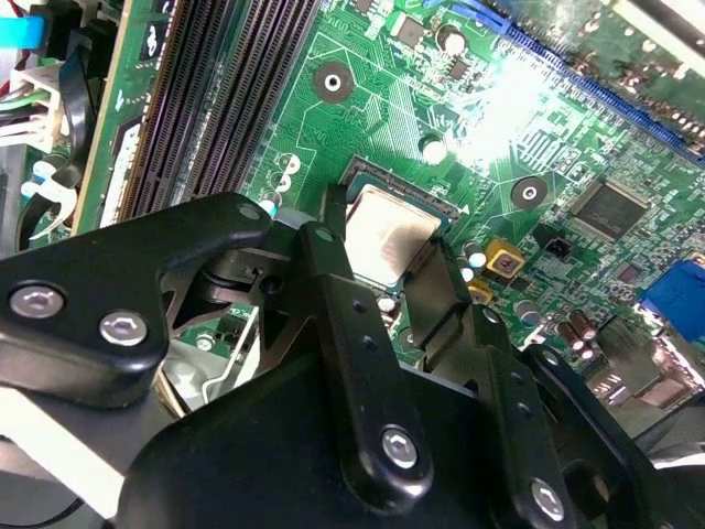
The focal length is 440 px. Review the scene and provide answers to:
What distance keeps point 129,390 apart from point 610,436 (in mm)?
100

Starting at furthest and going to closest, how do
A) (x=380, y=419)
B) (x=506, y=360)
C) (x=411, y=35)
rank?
(x=411, y=35) → (x=506, y=360) → (x=380, y=419)

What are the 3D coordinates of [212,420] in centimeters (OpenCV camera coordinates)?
(-1.9, 2.2, 6.1)

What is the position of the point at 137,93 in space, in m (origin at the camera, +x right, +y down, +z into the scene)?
(-0.055, -0.044, 0.112)

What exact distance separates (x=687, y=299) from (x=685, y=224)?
0.088 ft

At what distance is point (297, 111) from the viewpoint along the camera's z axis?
0.442 feet

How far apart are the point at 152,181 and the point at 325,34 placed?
71 millimetres

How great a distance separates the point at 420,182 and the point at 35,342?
0.12 m

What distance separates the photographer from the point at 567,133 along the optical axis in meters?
0.14

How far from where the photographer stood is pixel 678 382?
148 mm

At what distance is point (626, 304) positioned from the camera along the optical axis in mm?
173

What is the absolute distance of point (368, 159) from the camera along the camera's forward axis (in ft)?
0.47

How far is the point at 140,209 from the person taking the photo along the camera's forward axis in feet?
0.48

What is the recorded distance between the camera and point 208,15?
0.12 m

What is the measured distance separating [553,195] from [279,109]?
9.6 centimetres

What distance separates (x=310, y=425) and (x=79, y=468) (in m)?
0.03

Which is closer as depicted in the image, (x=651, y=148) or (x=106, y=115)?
(x=106, y=115)

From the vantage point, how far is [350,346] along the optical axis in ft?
0.25

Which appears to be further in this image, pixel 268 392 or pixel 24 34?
pixel 24 34

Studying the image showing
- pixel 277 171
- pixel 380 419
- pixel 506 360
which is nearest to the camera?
pixel 380 419

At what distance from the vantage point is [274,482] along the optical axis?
0.06 m

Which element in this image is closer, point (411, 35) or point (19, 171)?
point (411, 35)

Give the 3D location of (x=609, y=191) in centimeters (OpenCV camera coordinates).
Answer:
(8.8, -2.4, 14.6)
